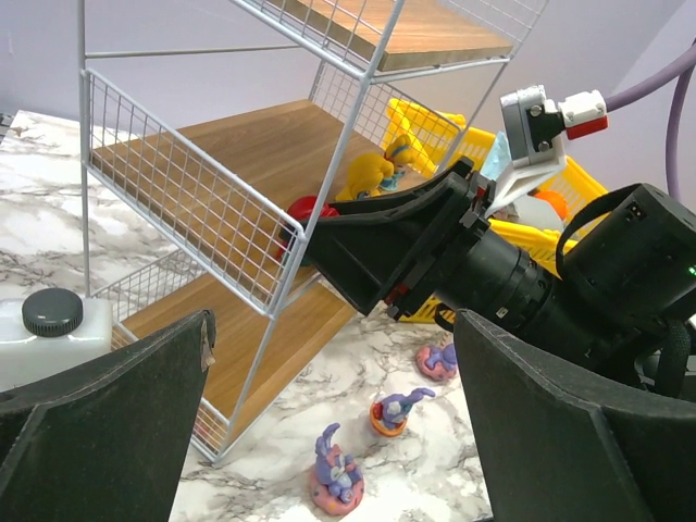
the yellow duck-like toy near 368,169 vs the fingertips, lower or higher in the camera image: higher
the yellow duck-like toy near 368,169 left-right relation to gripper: right
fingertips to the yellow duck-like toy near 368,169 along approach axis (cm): 21.6
